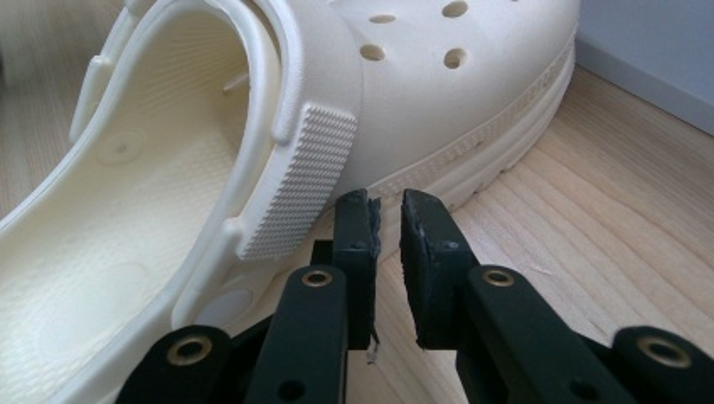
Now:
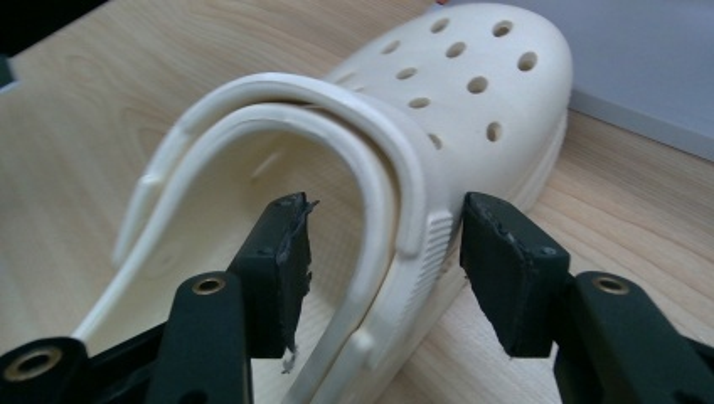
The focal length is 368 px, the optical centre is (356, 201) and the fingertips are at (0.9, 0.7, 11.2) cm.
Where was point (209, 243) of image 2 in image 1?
[172, 143]
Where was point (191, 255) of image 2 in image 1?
[151, 150]
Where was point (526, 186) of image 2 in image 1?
[502, 136]
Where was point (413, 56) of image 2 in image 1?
out of view
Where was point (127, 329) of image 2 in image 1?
[76, 206]
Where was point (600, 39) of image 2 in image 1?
out of view
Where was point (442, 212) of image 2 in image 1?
[338, 110]
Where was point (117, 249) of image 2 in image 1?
[72, 127]
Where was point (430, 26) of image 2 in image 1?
out of view
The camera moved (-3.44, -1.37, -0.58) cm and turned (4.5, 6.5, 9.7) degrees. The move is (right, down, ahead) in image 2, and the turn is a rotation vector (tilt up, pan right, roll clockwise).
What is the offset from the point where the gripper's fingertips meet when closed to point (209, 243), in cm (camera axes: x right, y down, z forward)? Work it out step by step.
In image 1: (172, 143)
Lens distortion: small
Without the rotation = (172, 143) rotated by (-4.5, -6.5, -9.7) degrees = (113, 207)
Disparity in x = 113 − 209 = -96 px
Pixels from centre = 113 − 356 = -243 px
Depth = (focal length × move right − pixels from centre × move ahead) / disparity = (368 × (-3.44) − (-243) × (-0.58)) / (-96) = (-1265.92 − 140.94) / (-96) = -1406.86 / (-96) = 14.7 cm
Right of the camera = (x − centre x) × depth / focal length = (209 − 356) × 14.7 / 368 = -5.9 cm
Down from the camera = (y − centre y) × depth / focal length = (243 − 201) × 14.7 / 368 = 1.7 cm
From the fingertips = (right, down, depth) − fingertips = (-5.9, 1.7, 14.7) − (0.9, 0.7, 11.2) = (-6.8, 1.0, 3.5) cm
Between the fingers? no
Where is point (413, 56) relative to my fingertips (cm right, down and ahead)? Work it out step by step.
In image 1: out of view, so can't triangulate
Depth by eye ≈ 14.0 cm
Right of the camera = (x − centre x) × depth / focal length = (413 − 356) × 14.0 / 368 = 2.2 cm
Down from the camera = (y − centre y) × depth / focal length = (56 − 201) × 14.0 / 368 = -5.5 cm
From the fingertips = (right, down, depth) − fingertips = (2.2, -5.5, 14.0) − (0.9, 0.7, 11.2) = (1.3, -6.2, 2.8) cm
Between the fingers? no
